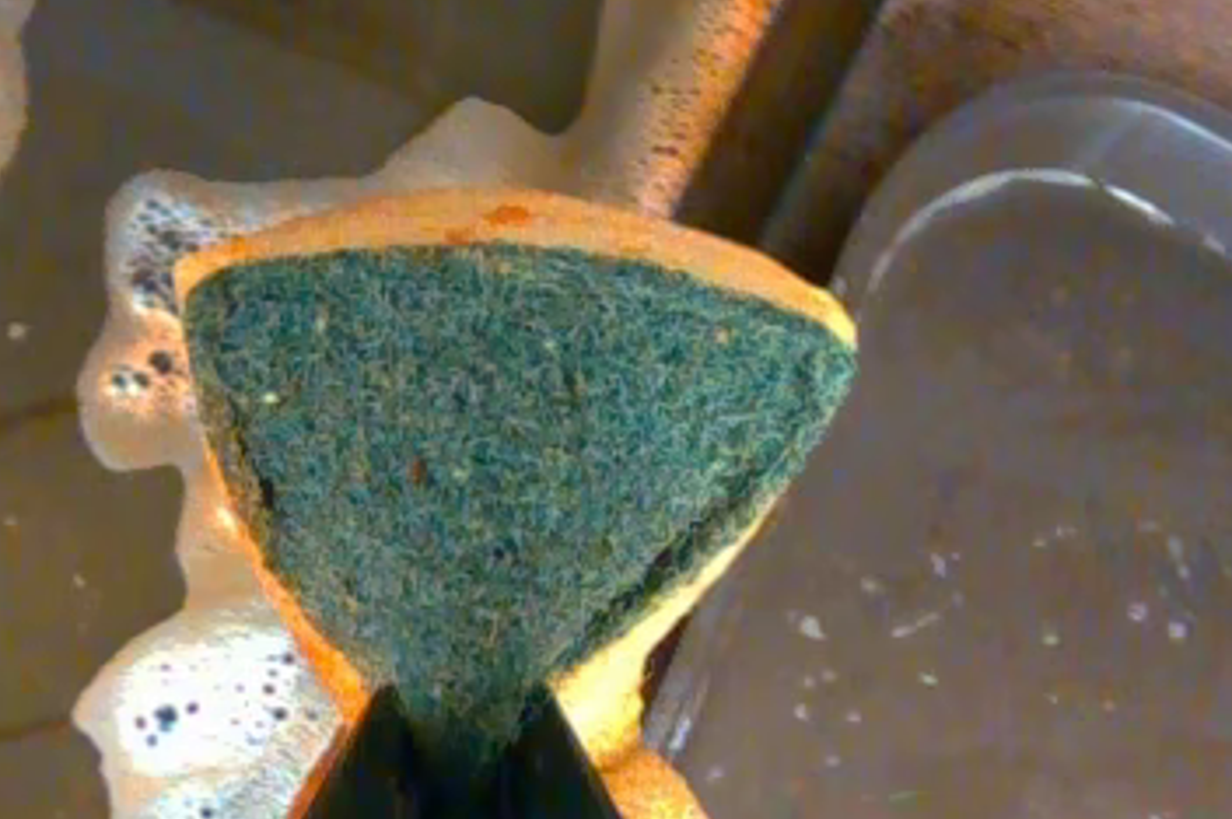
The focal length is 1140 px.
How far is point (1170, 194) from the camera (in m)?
0.201
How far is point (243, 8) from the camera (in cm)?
17.9
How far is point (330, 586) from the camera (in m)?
0.090
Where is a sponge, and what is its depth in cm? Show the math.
Position in the image: (526, 379)
Endpoints: (183, 317), (639, 618)
Size in pixels = √((639 − 183)² + (618 − 317)²) = 546 px
True size ≈ 4.4 cm
Depth = focal length × true size / size in pixels = 1140 × 4.4 / 546 = 9.2 cm
